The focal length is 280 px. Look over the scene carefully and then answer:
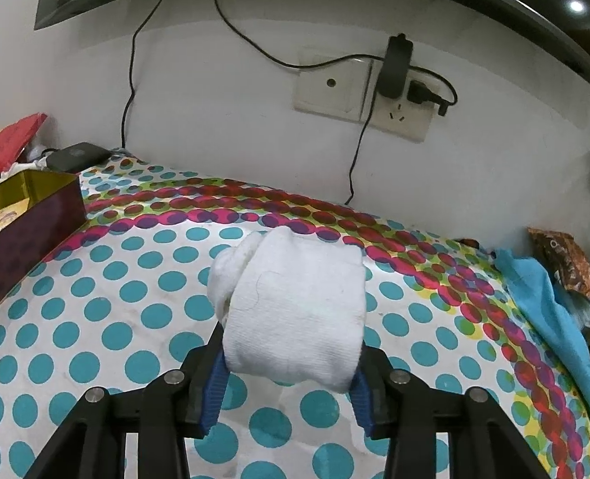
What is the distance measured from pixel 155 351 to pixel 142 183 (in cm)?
28.4

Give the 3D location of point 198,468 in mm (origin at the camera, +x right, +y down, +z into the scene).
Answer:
(-48, 116, 98)

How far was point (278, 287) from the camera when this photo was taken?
0.308 ft

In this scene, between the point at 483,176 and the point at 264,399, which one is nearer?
the point at 264,399

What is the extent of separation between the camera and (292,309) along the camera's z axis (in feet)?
0.296

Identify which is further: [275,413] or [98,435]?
[275,413]

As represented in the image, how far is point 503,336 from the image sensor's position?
206 mm

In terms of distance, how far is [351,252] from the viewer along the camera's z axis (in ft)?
0.373

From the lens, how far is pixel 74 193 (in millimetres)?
224

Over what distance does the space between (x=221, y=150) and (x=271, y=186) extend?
9.3cm

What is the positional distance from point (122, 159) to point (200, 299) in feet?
1.165

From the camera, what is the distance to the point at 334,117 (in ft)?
1.063

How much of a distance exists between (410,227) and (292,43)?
0.291 metres

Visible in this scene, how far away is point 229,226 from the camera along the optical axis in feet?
0.954

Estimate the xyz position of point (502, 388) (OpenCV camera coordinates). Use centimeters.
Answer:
(17.4, 11.9, 15.4)

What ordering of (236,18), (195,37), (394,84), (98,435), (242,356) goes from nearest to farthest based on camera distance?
(98,435) < (242,356) < (394,84) < (236,18) < (195,37)

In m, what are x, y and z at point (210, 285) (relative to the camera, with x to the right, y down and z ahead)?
(-0.033, 0.018, 0.105)

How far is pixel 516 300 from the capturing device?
25.3cm

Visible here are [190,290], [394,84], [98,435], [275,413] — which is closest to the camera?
[98,435]

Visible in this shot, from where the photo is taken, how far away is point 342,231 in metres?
0.317

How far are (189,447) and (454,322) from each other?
0.766ft

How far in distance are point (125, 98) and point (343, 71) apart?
0.362 metres

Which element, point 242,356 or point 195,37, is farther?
point 195,37
